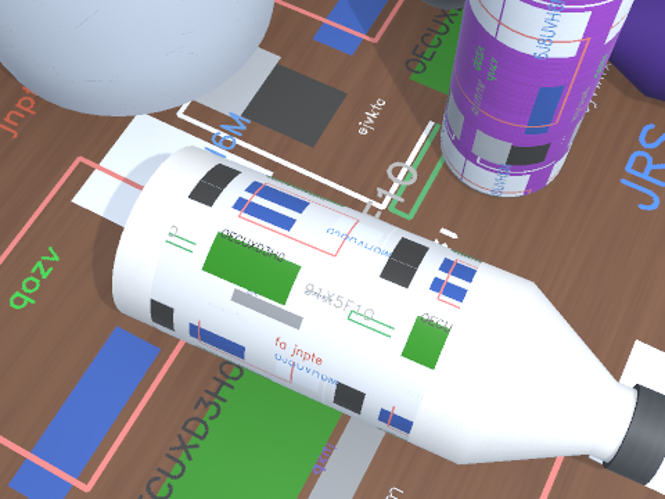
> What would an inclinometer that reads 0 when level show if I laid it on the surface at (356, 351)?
Around 39°
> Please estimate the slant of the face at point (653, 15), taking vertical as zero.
Around 55°
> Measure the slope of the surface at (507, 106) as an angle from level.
Around 90°
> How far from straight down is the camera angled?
Around 26°
